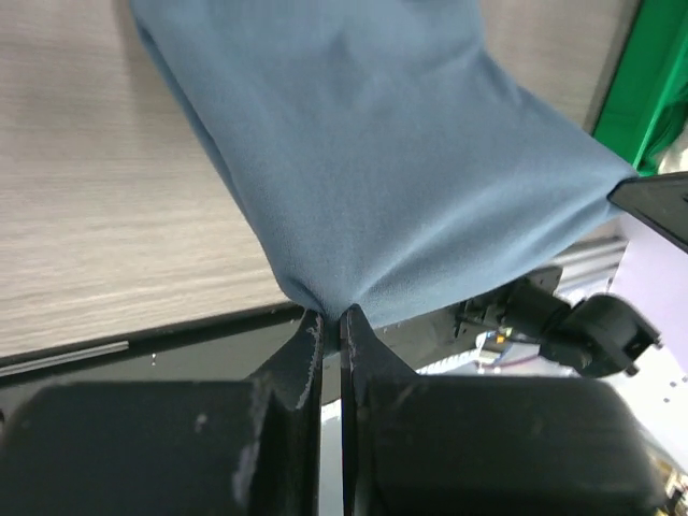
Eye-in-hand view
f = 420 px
Query: The point at (281, 344) is it farther from camera than the point at (75, 144)?
Result: Yes
Query: How far away from the viewer does the point at (627, 128) sit (cm)? Leave out the unit.
Result: 45.9
Query: Work out how far the point at (545, 370) is from the camera's viewpoint. Use cm. Leave out the unit.
Result: 67.5
Query: Depth reading at the point at (228, 28) (cm)? Leave out the unit.
Result: 21.2
Query: Distance of the point at (545, 370) relative to the point at (75, 144) (cm)? Leave out the unit.
Result: 69.3
Query: Give me the depth of the point at (577, 189). Use cm. Leave out the unit.
Result: 23.7
Query: Please report the distance between the lens and the point at (367, 253). Use cm. Leave out the unit.
Result: 15.7
